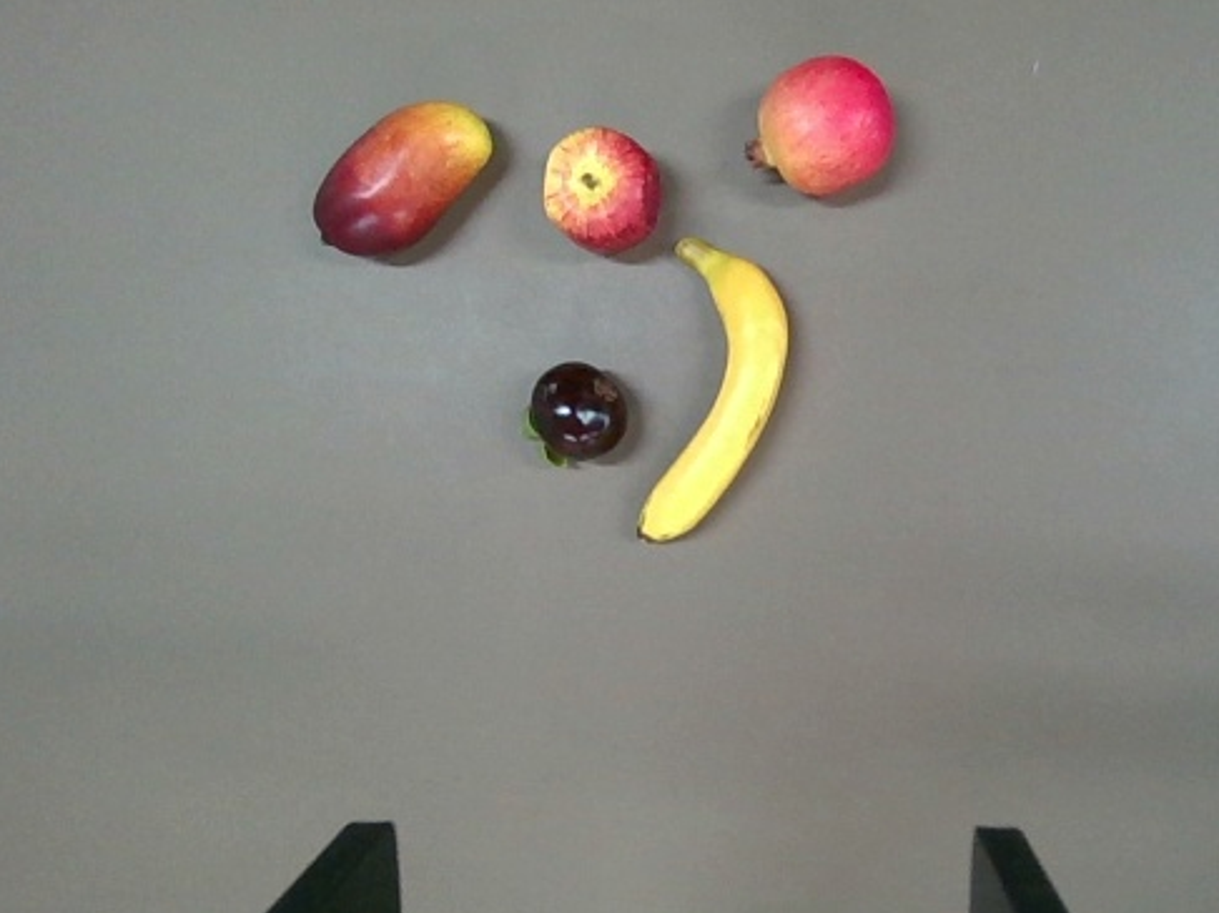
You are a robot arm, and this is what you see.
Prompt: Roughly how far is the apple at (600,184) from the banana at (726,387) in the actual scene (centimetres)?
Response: About 14 cm.

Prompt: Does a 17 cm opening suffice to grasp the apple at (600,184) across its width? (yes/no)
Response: Yes.

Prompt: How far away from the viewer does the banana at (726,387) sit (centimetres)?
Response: About 59 cm.

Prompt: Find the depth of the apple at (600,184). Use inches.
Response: About 22 in.

